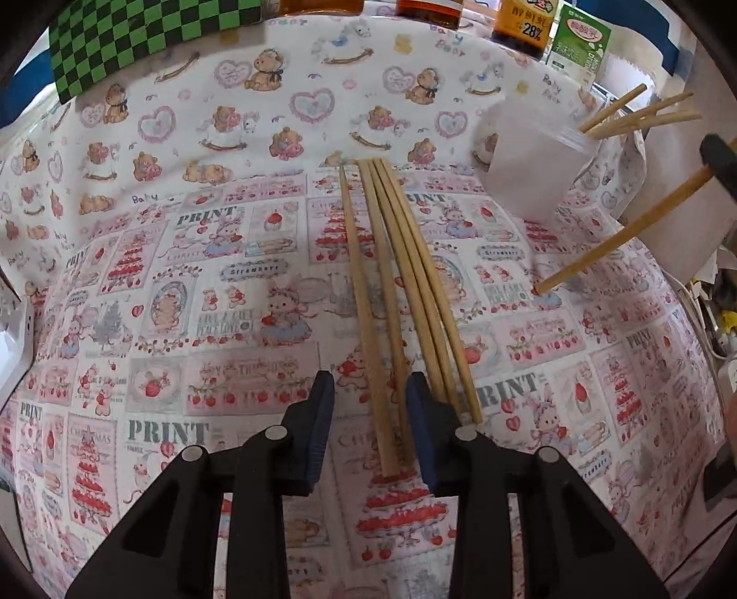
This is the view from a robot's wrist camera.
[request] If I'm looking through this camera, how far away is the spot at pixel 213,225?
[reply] I'd estimate 18.7 centimeters.
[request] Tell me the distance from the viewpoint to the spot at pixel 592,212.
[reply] Close to 25.5 centimeters.
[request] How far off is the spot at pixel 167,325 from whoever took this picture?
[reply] The depth is 13.8 centimeters.
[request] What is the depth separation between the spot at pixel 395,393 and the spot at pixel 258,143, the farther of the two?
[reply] Around 6.8 centimeters, I think.
